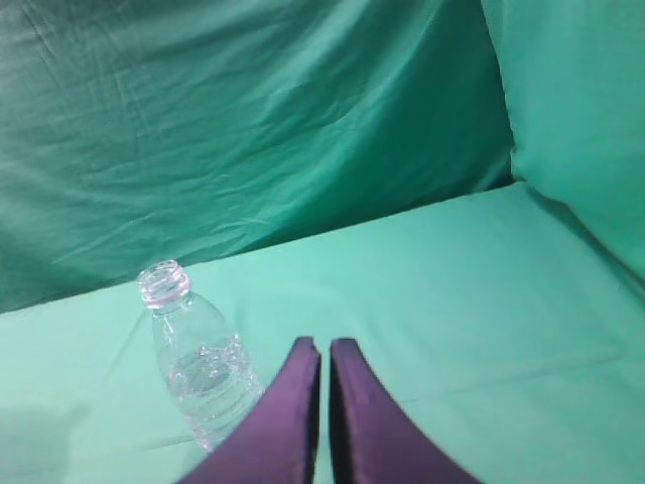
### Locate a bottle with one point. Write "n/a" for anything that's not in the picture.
(197, 357)

